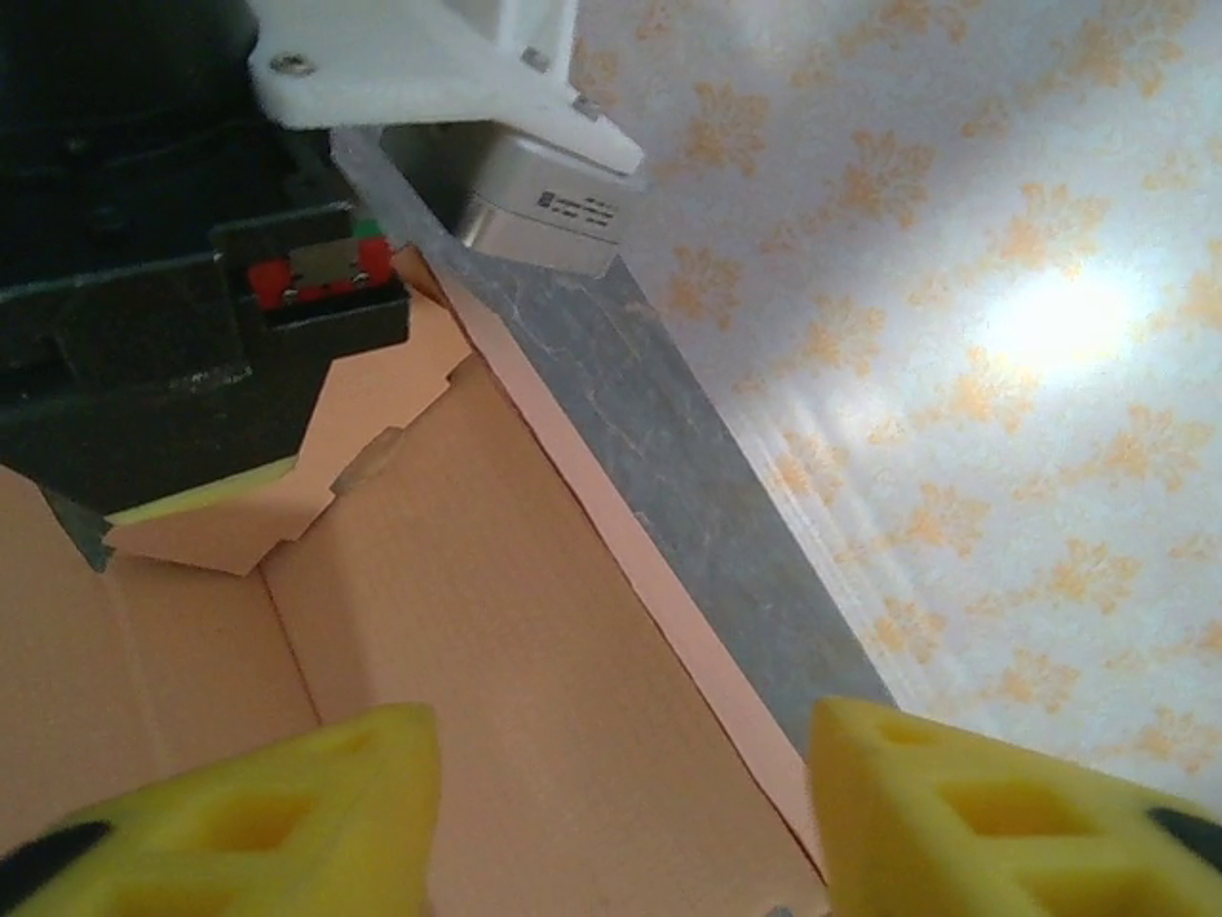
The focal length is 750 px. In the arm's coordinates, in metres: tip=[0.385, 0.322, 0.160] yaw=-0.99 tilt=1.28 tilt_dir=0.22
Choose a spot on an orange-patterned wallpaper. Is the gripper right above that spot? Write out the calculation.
Orange-patterned wallpaper: pixel (927, 243)
Spot straight below the gripper: (164, 858)
Error right in the picture ≈ 0.243 m
Error up in the picture ≈ 0.326 m
Picture right, in the arm's axes = (cos(yaw), sin(yaw)) = (cos(-0.99), sin(-0.99)) = (0.549, -0.836)
Picture up, in the arm's axes = (-sin(yaw), cos(yaw)) = (0.836, 0.549)
Move = error right × picture right + error up × picture up = 0.243 × (0.549, -0.836) + 0.326 × (0.836, 0.549) = (0.406, -0.024) m
Goal = tip + move = (0.385, 0.322) + (0.406, -0.024) = (0.791, 0.298) m
Length of the move = √(0.406² + (-0.024)²) = 0.407 m
Lined up (within 0.02 m)? 0.407 ≥ 0.02, so no
